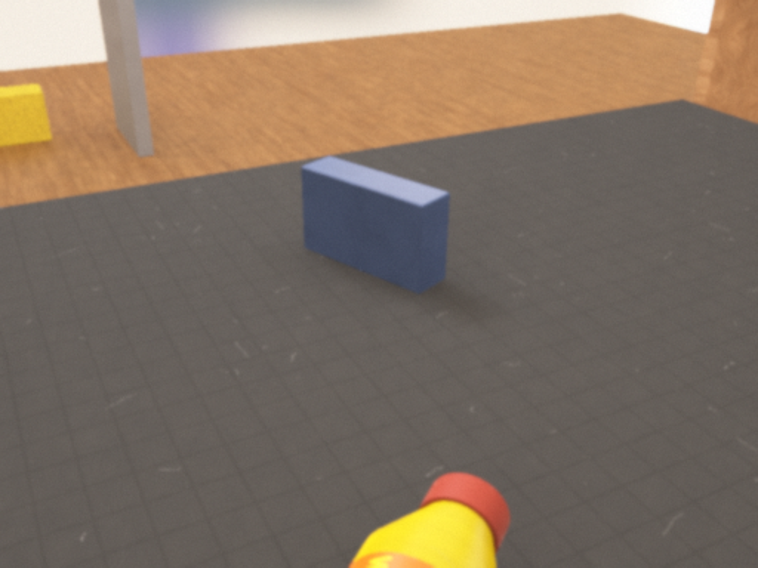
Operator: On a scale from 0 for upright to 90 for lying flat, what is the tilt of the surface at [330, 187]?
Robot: ~0°.
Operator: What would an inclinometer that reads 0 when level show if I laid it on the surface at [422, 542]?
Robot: ~2°.
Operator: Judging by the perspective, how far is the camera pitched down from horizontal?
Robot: ~29°.
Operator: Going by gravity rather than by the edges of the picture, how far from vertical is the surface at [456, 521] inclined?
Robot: ~63°.
